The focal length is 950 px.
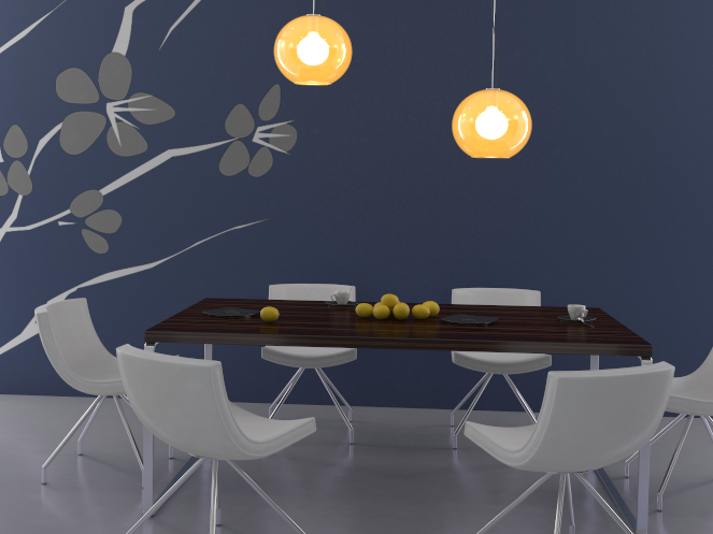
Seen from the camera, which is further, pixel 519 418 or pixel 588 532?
pixel 519 418

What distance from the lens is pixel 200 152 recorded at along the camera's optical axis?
594cm

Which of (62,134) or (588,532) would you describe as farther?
(62,134)

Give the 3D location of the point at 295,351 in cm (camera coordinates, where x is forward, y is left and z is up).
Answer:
(531, 34, -47)

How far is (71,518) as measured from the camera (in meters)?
3.97

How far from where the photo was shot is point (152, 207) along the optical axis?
5988 millimetres

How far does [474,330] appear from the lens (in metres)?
4.09

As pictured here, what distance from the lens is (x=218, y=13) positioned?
585cm

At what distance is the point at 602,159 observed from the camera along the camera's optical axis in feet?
19.0

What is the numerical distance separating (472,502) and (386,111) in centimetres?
256

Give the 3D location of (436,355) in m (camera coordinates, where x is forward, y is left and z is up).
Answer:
(5.95, -0.49, -0.55)

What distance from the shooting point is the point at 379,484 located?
14.7ft

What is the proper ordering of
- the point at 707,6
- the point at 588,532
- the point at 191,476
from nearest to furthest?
the point at 588,532, the point at 191,476, the point at 707,6

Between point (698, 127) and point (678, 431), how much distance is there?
1805 millimetres

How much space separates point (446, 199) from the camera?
19.2ft

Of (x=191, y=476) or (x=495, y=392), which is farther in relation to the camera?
(x=495, y=392)

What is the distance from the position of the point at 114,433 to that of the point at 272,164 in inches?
73.4

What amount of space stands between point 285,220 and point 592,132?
195cm

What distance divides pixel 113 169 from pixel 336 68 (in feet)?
7.50

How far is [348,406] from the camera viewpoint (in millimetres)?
5601

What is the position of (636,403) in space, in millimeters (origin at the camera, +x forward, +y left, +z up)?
(3177, -921, -449)

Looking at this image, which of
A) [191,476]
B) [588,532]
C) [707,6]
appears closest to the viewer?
[588,532]

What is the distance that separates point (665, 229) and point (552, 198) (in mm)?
701
